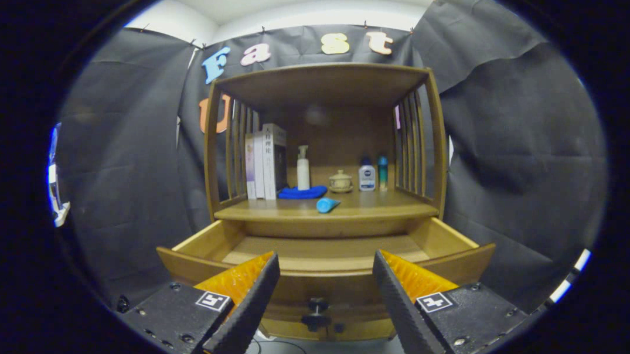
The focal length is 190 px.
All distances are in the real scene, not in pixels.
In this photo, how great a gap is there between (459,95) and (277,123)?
2.995 ft

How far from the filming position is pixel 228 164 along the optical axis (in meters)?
0.506

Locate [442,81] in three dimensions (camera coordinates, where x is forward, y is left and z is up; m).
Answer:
(0.765, -0.725, 0.656)

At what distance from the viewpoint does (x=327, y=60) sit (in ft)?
3.348

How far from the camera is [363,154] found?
702 millimetres

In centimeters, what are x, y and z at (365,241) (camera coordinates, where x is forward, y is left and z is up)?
(47.8, -13.7, -20.2)

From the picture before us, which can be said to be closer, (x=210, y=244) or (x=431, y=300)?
(x=431, y=300)

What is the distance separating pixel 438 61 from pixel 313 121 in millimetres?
913

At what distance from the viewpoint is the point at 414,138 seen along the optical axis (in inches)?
18.81

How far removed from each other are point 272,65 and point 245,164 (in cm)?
92.8

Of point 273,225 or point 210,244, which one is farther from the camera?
point 273,225

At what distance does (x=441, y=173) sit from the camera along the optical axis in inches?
13.19

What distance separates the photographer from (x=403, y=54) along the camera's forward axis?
3.084 ft

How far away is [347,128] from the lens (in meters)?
0.700

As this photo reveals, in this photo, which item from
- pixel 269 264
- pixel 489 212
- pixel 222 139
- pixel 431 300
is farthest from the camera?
pixel 222 139

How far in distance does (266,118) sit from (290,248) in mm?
582

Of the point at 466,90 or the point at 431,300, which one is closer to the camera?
the point at 431,300

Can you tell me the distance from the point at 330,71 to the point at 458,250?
51.7 cm

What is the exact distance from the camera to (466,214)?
27.06 inches

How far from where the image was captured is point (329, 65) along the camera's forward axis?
0.367 meters

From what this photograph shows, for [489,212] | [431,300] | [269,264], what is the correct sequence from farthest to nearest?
[489,212], [269,264], [431,300]

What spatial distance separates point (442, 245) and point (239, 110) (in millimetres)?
695

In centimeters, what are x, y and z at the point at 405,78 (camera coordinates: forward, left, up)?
(38.8, -23.1, 30.0)
